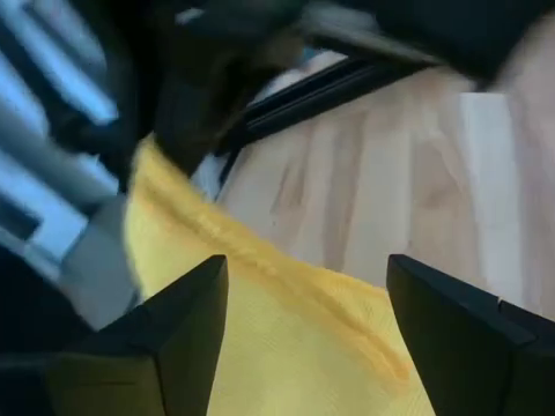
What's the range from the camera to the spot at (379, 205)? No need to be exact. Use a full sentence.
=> The distance from the camera to the spot at (379, 205) is 11 in.
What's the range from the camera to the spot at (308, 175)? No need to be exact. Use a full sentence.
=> The distance from the camera to the spot at (308, 175) is 15 in.
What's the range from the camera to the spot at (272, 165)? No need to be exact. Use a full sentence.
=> The distance from the camera to the spot at (272, 165) is 17 in.
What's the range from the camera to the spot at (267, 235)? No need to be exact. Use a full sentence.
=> The distance from the camera to the spot at (267, 235) is 13 in.
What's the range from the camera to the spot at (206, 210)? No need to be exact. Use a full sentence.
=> The distance from the camera to the spot at (206, 210) is 5 in.
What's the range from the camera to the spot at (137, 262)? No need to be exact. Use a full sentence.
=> The distance from the camera to the spot at (137, 262) is 5 in.
